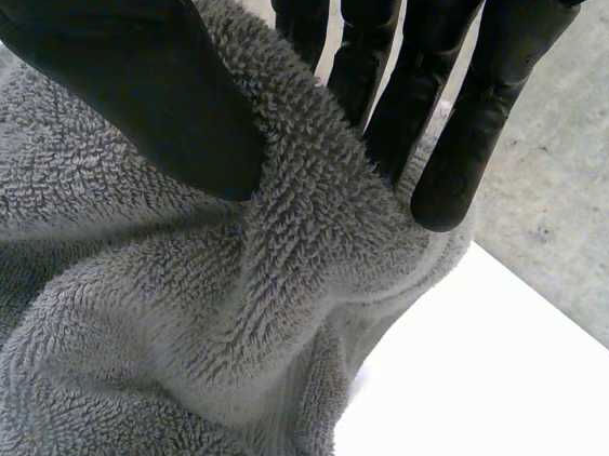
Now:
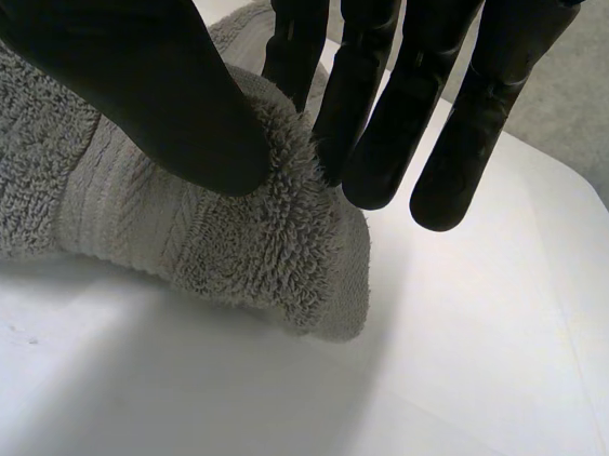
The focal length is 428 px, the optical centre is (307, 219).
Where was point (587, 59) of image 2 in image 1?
out of view
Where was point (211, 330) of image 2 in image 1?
out of view
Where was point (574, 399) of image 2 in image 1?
out of view
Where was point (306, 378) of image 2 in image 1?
out of view
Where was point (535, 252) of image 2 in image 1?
out of view
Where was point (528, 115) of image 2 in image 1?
out of view
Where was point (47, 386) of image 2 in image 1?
out of view
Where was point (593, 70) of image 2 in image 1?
out of view
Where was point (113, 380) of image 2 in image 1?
out of view
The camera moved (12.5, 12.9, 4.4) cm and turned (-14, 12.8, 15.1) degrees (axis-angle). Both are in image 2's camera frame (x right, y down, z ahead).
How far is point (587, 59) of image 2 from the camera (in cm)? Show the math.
Match in image 1: out of view, so can't triangulate
Depth ≈ 55.3 cm
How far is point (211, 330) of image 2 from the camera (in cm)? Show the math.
Match in image 1: out of view, so can't triangulate
Depth ≈ 15.9 cm
